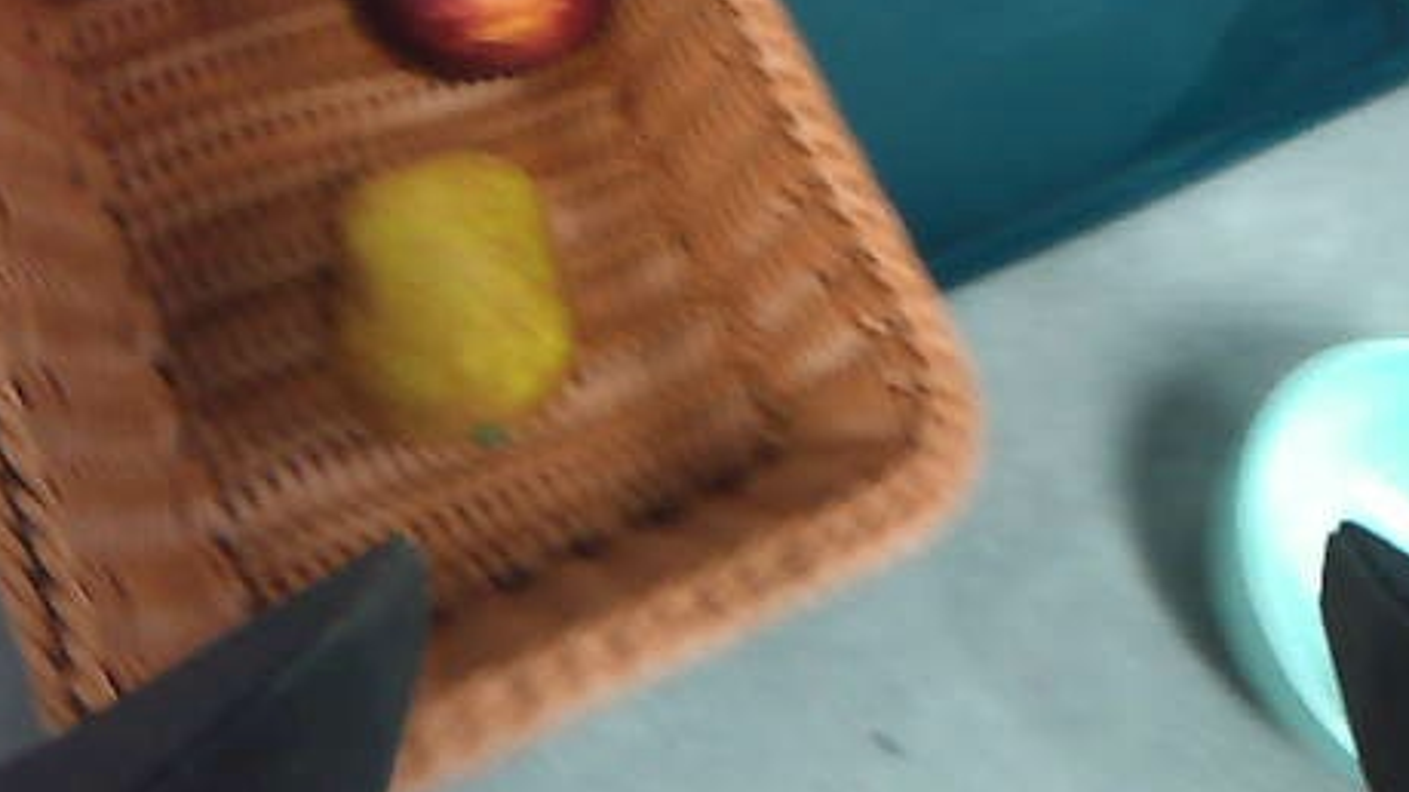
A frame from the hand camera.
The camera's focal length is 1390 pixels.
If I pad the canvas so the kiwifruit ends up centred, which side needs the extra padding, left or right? Left
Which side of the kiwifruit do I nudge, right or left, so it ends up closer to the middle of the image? Left
